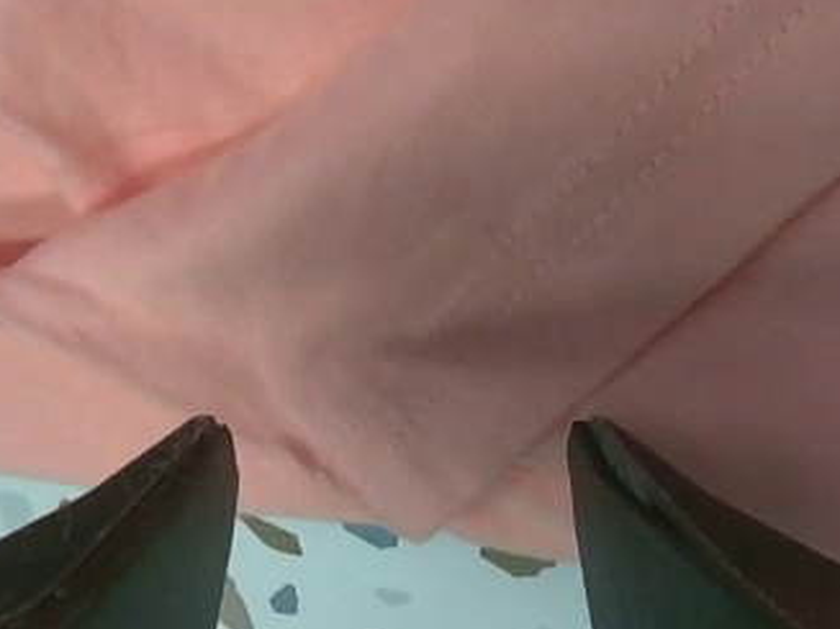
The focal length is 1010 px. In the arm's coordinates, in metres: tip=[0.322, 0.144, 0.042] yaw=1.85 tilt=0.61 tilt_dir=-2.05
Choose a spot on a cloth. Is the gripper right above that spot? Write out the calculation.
Cloth: at (402, 80)
Going straight down, the gripper lands at: (458, 373)
Gap right in the picture ≈ -0.014 m
Gap up in the picture ≈ 0.045 m
Picture right, in the arm's axes = (cos(yaw), sin(yaw)) = (cos(1.85), sin(1.85)) = (-0.276, 0.961)
Picture up, in the arm's axes = (-sin(yaw), cos(yaw)) = (-0.961, -0.276)
Move = gap right × picture right + gap up × picture up = -0.014 × (-0.276, 0.961) + 0.045 × (-0.961, -0.276) = (-0.039, -0.026) m
New position = tip + move = (0.322, 0.144) + (-0.039, -0.026) = (0.283, 0.118) m
Length of the move = √((-0.039)² + (-0.026)²) = 0.047 m
Lined up (within 0.02 m)? 0.047 ≥ 0.02, so no
